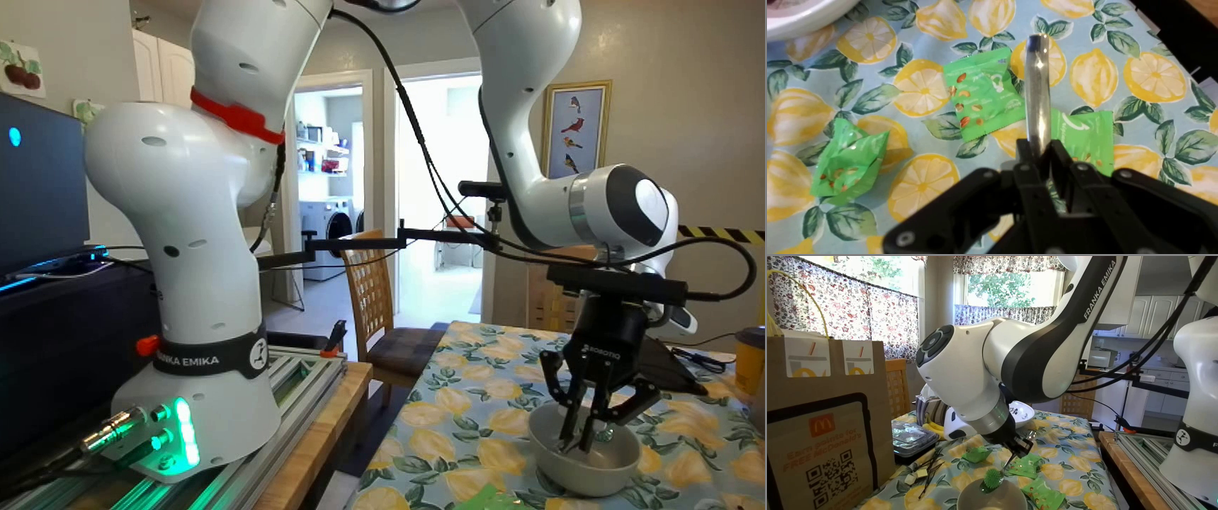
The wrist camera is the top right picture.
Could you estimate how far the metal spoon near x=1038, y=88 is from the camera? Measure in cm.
The distance from the camera to the metal spoon near x=1038, y=88 is 15.9 centimeters.
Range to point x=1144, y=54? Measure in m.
Seen from the camera, point x=1144, y=54 lies at a depth of 0.348 meters.
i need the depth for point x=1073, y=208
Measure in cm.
The camera sees point x=1073, y=208 at a depth of 12.7 centimeters.
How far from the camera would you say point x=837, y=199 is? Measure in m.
The estimated depth of point x=837, y=199 from the camera is 0.241 meters.
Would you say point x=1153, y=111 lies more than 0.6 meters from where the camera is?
no
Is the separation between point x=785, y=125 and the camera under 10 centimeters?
no
